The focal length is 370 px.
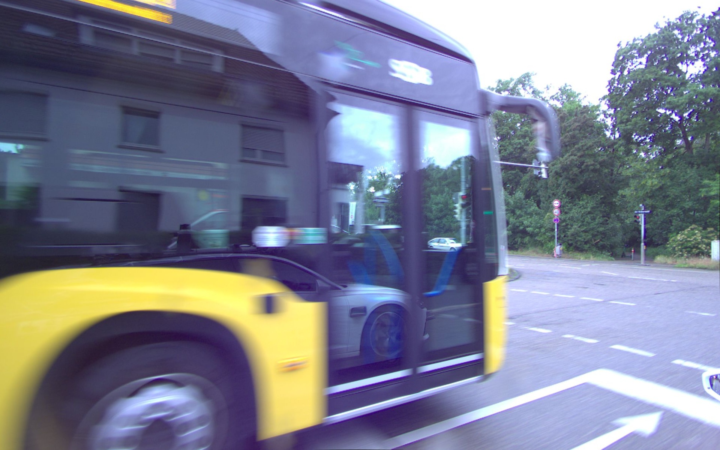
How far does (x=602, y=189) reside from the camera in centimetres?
3401

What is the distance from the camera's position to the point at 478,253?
9.93 ft

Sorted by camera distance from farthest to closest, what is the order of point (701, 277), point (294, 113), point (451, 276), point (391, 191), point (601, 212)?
point (601, 212) > point (701, 277) > point (451, 276) > point (391, 191) > point (294, 113)

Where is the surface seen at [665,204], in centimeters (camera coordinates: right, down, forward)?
(2242, -167, 2732)

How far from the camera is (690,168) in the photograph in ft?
87.1

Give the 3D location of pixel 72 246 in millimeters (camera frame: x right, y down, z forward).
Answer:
(-1291, 80, 1645)

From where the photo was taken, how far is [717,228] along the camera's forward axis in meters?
25.3

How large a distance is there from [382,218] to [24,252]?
5.94 feet

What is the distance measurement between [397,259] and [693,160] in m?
37.9

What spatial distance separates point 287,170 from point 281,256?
0.48 m

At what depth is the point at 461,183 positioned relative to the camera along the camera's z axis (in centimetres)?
286

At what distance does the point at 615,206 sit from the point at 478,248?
38.1 metres

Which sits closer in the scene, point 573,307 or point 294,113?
point 294,113

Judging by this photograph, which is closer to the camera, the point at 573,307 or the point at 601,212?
the point at 573,307

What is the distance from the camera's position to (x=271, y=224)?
2.08m

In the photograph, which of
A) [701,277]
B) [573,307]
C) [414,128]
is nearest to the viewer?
[414,128]

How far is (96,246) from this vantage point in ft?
5.52

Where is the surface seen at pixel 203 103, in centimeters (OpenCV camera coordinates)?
(-82, -61, 189)

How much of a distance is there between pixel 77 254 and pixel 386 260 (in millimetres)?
1666

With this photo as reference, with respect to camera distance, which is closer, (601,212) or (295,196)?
(295,196)

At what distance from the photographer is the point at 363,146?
417 cm

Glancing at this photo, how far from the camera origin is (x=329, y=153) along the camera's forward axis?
14.9ft

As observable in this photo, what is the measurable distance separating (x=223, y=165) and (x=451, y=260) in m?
2.45
